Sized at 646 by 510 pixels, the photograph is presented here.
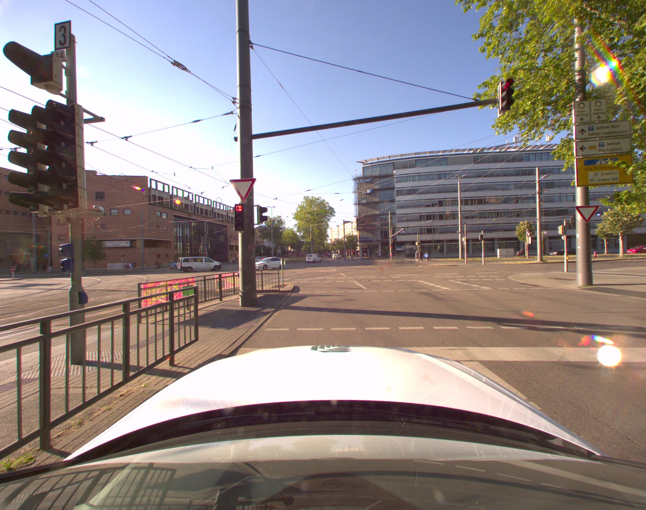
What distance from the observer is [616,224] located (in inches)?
1036

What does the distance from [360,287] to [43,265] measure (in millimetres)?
72563

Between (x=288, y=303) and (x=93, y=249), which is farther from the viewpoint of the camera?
(x=93, y=249)

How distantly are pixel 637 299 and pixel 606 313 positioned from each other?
3016 mm

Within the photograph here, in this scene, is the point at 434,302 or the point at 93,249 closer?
the point at 434,302

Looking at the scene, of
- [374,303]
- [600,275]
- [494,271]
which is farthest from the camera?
[494,271]

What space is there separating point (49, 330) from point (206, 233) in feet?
229

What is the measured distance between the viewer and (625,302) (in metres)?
7.06

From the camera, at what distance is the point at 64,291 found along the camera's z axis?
13588 mm

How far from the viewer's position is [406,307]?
693 cm

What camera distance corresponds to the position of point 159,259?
56.4m

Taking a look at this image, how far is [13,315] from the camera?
7.47 metres

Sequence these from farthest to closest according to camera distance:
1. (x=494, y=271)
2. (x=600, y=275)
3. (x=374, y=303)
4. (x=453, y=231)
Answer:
1. (x=453, y=231)
2. (x=494, y=271)
3. (x=600, y=275)
4. (x=374, y=303)

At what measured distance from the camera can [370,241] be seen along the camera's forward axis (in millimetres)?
63494

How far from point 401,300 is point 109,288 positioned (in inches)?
659

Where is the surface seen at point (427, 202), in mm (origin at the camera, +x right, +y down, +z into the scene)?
(24342, -12341, 58779)

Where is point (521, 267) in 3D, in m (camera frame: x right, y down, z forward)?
(16.82, 1.16, 20.94)

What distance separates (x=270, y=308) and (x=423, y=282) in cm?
878

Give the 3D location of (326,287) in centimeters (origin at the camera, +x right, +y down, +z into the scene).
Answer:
(-4, 159, 1136)

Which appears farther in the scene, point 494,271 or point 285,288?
point 494,271

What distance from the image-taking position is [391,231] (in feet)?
190

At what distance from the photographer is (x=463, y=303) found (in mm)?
7415

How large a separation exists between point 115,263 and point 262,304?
62463mm
